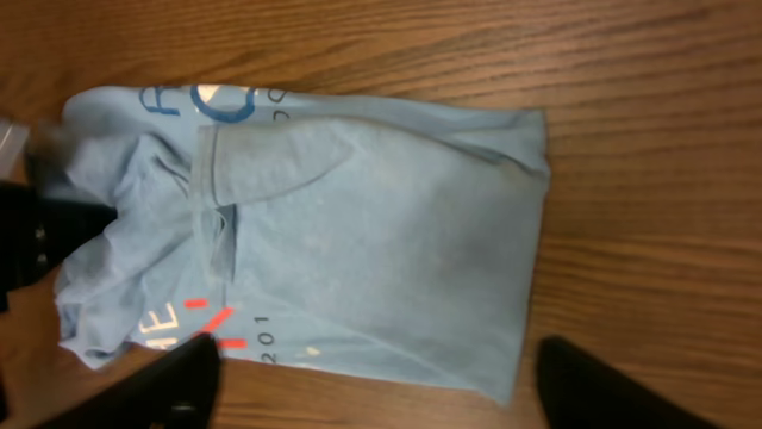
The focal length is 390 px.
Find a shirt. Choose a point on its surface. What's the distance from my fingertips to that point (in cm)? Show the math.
Where the fingertips would meet: at (376, 354), depth ≈ 9.5 cm
Shirt: at (381, 215), depth ≈ 26.1 cm
Forward = object depth - fingertip depth = 26.1 - 9.5 = 16.6 cm
Right of the fingertips ≈ 0.3 cm
Down from the fingertips ≈ -3.3 cm
Straight-line distance = √(forward² + right² + down²) = √(16.6² + 0.3² + (-3.3)²) = 16.9 cm
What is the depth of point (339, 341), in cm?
29.0
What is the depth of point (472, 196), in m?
0.244
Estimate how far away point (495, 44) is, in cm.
22.4
